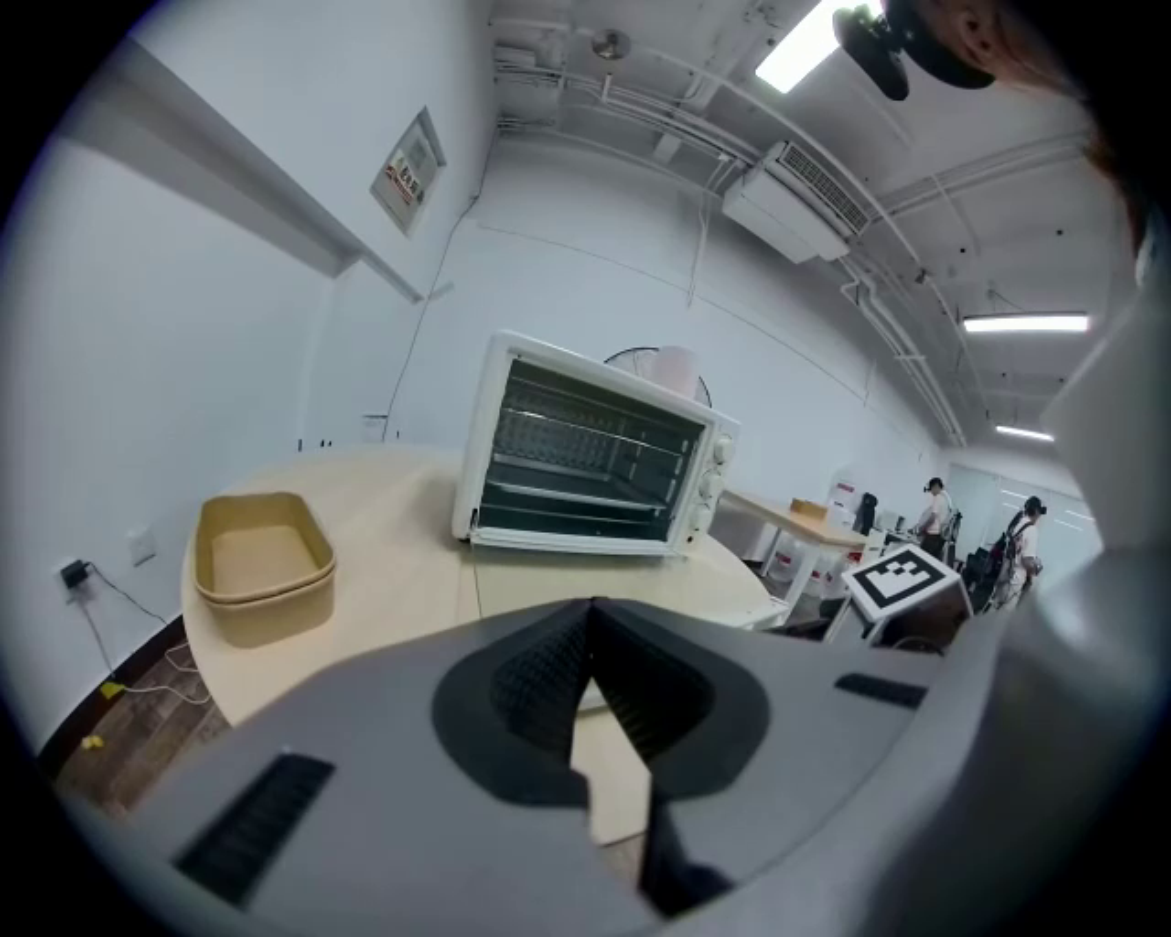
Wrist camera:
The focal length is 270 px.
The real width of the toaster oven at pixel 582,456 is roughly 25.4 centimetres.
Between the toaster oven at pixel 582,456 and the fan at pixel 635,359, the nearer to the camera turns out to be the toaster oven.
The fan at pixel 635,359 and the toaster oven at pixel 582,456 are 100.5 centimetres apart.
